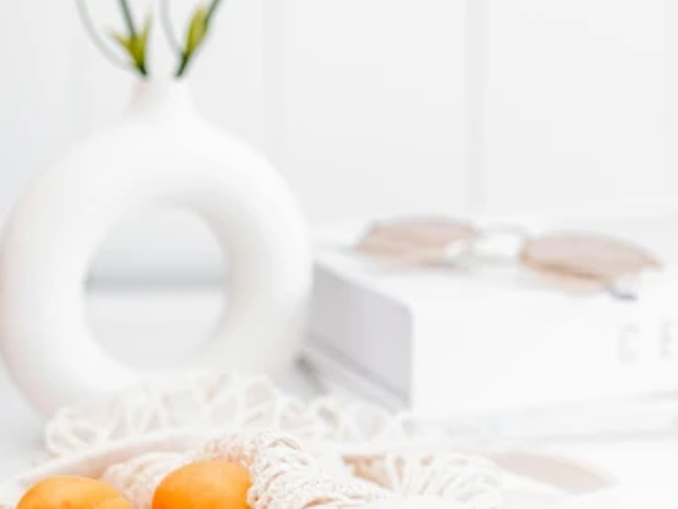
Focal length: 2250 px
range to the sunglasses lens located at <588, 258>: 1003 mm
range to the white ceramic donut vase: 974 mm
range to the sunglasses: 1066 mm
